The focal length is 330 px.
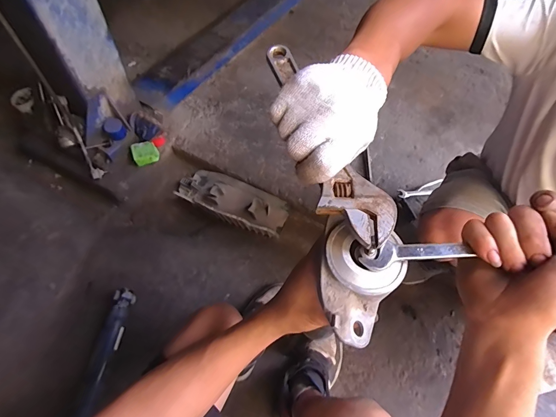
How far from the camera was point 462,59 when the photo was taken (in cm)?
170.2

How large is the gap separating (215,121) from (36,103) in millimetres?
709

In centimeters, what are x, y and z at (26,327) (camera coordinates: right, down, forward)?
(-68.9, 32.7, 90.0)

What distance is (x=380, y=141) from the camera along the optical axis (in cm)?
140.6

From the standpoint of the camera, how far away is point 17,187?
1.195 m

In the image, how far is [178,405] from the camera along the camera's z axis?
0.351 metres

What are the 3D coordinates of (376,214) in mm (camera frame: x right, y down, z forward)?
(83, 5, 276)

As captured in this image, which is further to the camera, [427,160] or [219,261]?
[427,160]

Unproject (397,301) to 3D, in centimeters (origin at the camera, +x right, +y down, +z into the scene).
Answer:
(37.3, 29.1, 102.4)

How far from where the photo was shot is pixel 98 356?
2.766 feet

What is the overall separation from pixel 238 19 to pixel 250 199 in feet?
3.813

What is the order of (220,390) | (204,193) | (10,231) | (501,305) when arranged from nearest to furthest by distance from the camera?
(501,305)
(220,390)
(10,231)
(204,193)

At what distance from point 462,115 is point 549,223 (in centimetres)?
144.2

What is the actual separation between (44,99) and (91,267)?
28.43 inches

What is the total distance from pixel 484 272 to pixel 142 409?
357 millimetres

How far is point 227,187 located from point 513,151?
0.888m

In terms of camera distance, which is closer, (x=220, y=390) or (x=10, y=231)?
(x=220, y=390)

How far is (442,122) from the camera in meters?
1.448

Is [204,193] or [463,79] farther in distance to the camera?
[463,79]

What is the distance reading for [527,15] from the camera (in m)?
0.454

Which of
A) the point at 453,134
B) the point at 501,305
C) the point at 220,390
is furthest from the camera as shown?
the point at 453,134

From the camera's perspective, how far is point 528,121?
0.584 m

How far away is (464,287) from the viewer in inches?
11.39
